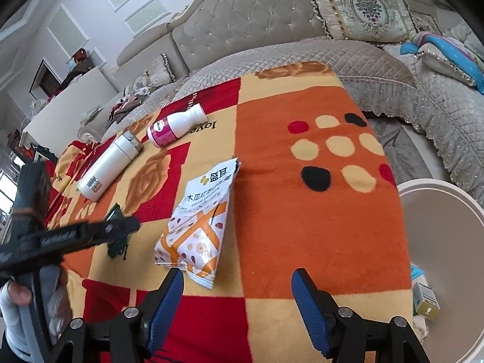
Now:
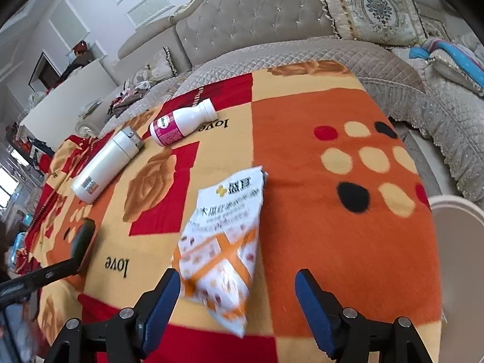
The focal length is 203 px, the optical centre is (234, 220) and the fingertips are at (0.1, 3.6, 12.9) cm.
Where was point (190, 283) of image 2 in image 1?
[173, 249]
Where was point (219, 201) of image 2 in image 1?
[202, 188]
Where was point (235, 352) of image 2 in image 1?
[210, 313]
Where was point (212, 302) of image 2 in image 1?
[190, 264]
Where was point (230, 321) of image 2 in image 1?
[202, 277]
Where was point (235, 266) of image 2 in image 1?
[207, 232]
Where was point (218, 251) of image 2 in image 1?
[195, 222]
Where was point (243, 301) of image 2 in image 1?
[212, 260]
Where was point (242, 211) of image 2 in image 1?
[217, 192]
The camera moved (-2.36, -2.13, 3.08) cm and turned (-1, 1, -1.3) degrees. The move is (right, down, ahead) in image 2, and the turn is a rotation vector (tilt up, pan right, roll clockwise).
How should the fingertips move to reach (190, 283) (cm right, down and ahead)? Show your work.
In image 1: (173, 249)
Lens distortion: small
Corrected for the turn = (173, 249) rotated by (1, -1, 1.3) degrees = (169, 244)
Disparity in y = 244 - 283 = -39 px
Pixels from centre = 244 - 220 = 24 px
Depth = (focal length · move down - pixels from centre · move ahead) / disparity = (203 · (-2.13) - 24 · 3.08) / (-39) = (-432.39 - 73.92) / (-39) = -506.31 / (-39) = 13.0 cm
Right of the camera ≈ -3.0 cm
Down from the camera ≈ 4.2 cm
Offset = (right, down, depth) - fingertips = (-3.0, 4.2, 13.0) - (0.1, 3.6, 12.9) = (-3.1, 0.6, 0.1) cm
Between the fingers? maybe
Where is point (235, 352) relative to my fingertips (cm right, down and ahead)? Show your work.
In image 1: (210, 313)
Lens distortion: too large to triangulate
Depth ≈ 12.3 cm
Right of the camera ≈ 0.0 cm
Down from the camera ≈ 9.4 cm
Offset = (right, down, depth) - fingertips = (0.0, 9.4, 12.3) - (0.1, 3.6, 12.9) = (-0.1, 5.8, -0.6) cm
Between the fingers? no
